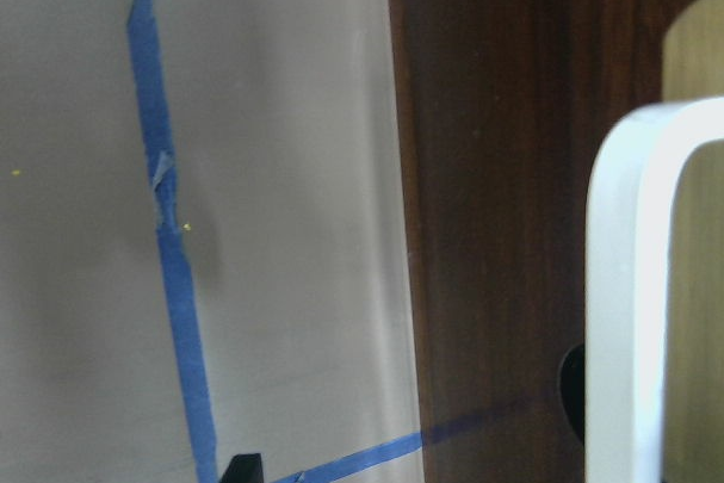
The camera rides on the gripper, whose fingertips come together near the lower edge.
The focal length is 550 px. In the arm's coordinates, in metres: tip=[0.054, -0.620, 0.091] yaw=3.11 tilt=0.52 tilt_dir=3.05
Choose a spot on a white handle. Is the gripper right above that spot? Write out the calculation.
White handle: at (642, 155)
Spot straight below the gripper: (307, 371)
Error right in the picture: about 0.011 m
Error up in the picture: about 0.084 m
Picture right, in the arm's axes = (cos(yaw), sin(yaw)) = (cos(3.11), sin(3.11)) = (-1.000, 0.032)
Picture up, in the arm's axes = (-sin(yaw), cos(yaw)) = (-0.032, -1.000)
Move = error right * picture right + error up * picture up = 0.011 * (-1.000, 0.032) + 0.084 * (-0.032, -1.000) = (-0.014, -0.084) m
Target = tip + move = (0.054, -0.620) + (-0.014, -0.084) = (0.040, -0.704) m
Distance to move = sqrt((-0.014)^2 + (-0.084)^2) = 0.085 m
Lined up (within 0.02 m)? 0.085 >= 0.02, so no
